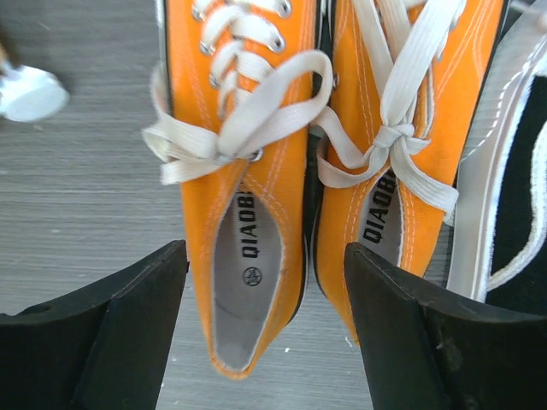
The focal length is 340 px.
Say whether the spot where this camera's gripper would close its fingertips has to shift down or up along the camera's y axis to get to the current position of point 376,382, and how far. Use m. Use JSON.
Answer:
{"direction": "down", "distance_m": 0.037}

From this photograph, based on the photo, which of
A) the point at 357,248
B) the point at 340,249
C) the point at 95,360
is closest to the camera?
the point at 95,360

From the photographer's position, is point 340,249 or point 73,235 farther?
point 73,235

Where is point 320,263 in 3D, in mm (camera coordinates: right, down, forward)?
(26, 28, 171)

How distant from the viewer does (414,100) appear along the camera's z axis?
13.2 cm

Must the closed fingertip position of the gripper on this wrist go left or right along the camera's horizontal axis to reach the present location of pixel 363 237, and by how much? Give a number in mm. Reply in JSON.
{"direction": "right", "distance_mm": 45}

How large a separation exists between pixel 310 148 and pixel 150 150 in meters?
0.108

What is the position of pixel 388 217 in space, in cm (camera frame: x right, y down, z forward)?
(5.3, 0.4, 14.9)

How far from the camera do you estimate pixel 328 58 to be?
0.471 ft

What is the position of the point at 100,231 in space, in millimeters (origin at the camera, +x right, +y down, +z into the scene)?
(-114, 15, 226)

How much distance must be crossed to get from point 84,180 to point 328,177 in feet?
0.546

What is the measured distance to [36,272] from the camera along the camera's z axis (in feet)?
0.780

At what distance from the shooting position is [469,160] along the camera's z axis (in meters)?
0.167

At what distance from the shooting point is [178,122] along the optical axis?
14.4cm

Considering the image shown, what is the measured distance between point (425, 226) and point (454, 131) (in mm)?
44

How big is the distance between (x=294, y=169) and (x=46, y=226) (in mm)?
186

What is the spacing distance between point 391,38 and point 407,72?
0.72 inches

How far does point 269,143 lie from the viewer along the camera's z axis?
0.146 m

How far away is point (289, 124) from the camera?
0.143m

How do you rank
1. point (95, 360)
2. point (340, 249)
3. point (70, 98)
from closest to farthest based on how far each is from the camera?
point (95, 360) → point (340, 249) → point (70, 98)

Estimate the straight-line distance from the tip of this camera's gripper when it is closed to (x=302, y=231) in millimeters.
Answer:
26

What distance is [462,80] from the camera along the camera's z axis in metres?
0.145

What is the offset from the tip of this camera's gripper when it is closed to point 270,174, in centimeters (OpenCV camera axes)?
(0.3, -3.3, 0.1)

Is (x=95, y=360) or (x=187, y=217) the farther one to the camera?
(x=187, y=217)

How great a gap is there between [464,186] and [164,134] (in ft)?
0.503

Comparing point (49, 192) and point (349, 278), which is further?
point (49, 192)

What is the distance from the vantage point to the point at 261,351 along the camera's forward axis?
0.159m
